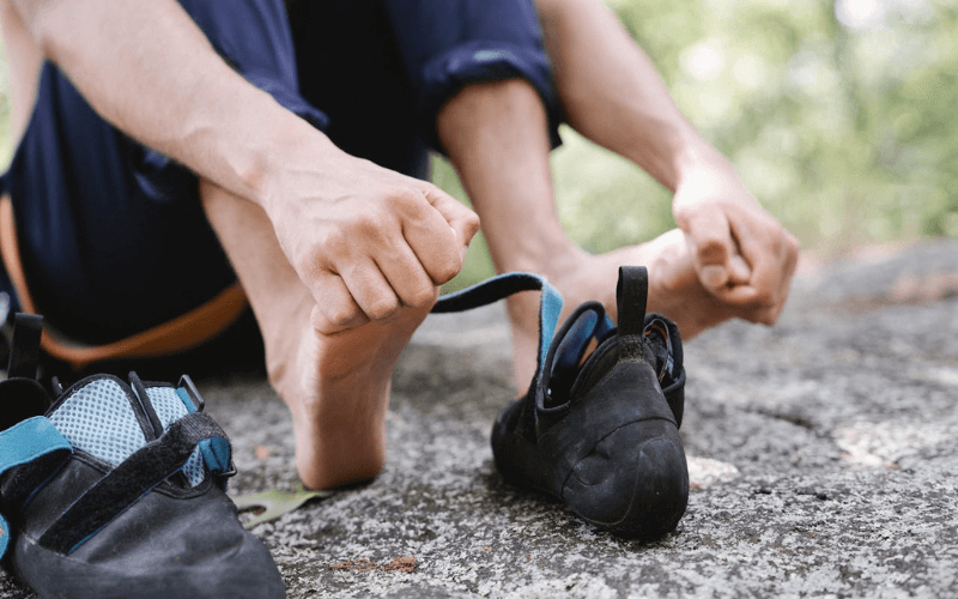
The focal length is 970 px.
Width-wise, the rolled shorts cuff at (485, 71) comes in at 13 centimetres.
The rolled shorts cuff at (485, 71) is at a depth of 93 centimetres.
